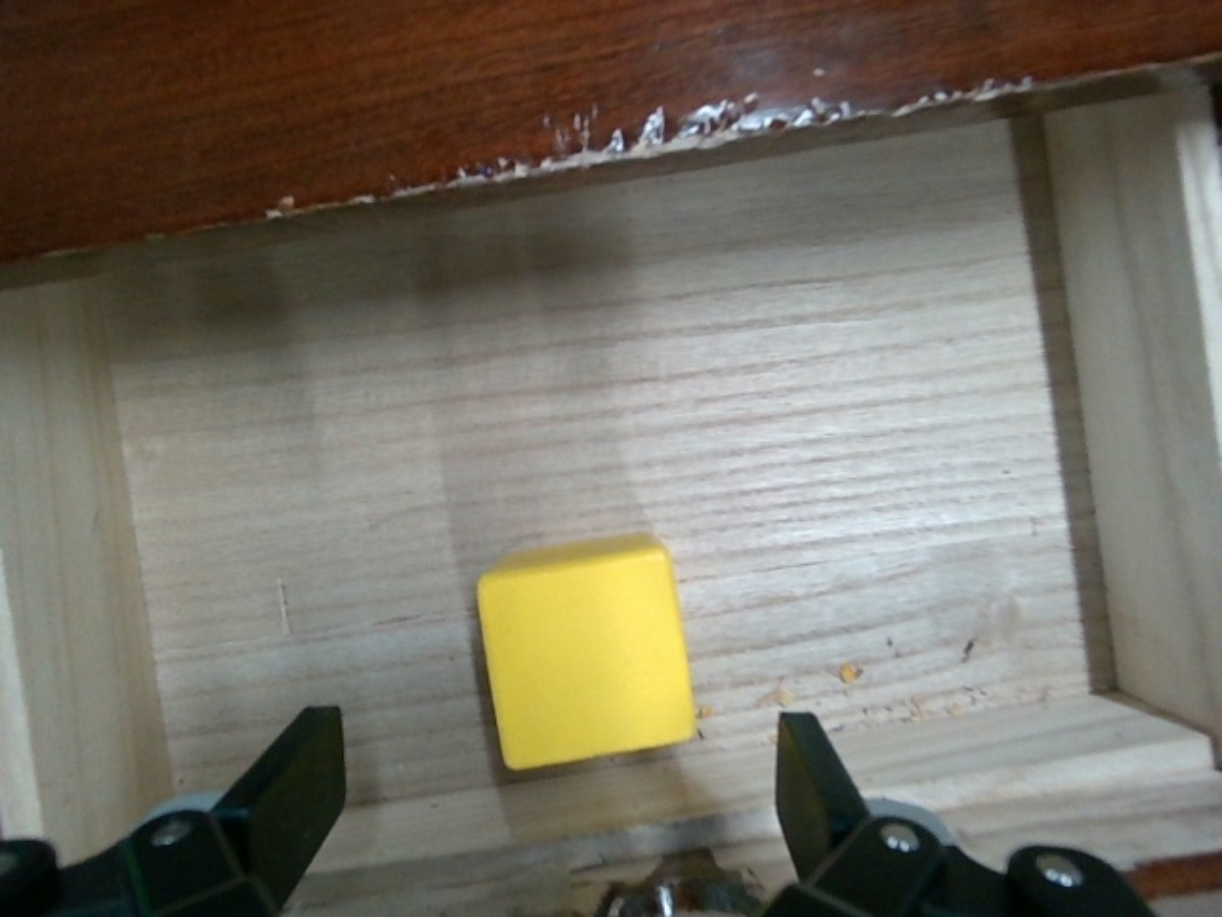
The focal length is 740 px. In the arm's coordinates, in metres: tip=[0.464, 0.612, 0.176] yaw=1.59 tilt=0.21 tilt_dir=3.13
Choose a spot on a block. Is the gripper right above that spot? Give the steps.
Block: at (579, 619)
Going straight down, the gripper lands at: (571, 709)
Error right in the picture ≈ 0.002 m
Error up in the picture ≈ 0.022 m
Picture right, in the arm's axes = (cos(yaw), sin(yaw)) = (cos(1.59), sin(1.59)) = (-0.019, 1.000)
Picture up, in the arm's axes = (-sin(yaw), cos(yaw)) = (-1.000, -0.019)
Move = error right × picture right + error up × picture up = 0.002 × (-0.019, 1.000) + 0.022 × (-1.000, -0.019) = (-0.022, 0.002) m
Goal = tip + move = (0.464, 0.612) + (-0.022, 0.002) = (0.442, 0.614) m
Distance to move = √((-0.022)² + 0.002²) = 0.022 m
Lined up (within 0.02 m)? 0.022 ≥ 0.02, so no
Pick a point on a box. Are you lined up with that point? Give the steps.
Box: at (898, 381)
Going straight down, the gripper lands at: (571, 709)
Error right in the picture ≈ 0.103 m
Error up in the picture ≈ 0.089 m
Picture right, in the arm's axes = (cos(yaw), sin(yaw)) = (cos(1.59), sin(1.59)) = (-0.019, 1.000)
Picture up, in the arm's axes = (-sin(yaw), cos(yaw)) = (-1.000, -0.019)
Move = error right × picture right + error up × picture up = 0.103 × (-0.019, 1.000) + 0.089 × (-1.000, -0.019) = (-0.091, 0.101) m
Goal = tip + move = (0.464, 0.612) + (-0.091, 0.101) = (0.373, 0.713) m
Distance to move = √((-0.091)² + 0.101²) = 0.136 m
Lined up (within 0.02 m)? 0.136 ≥ 0.02, so no
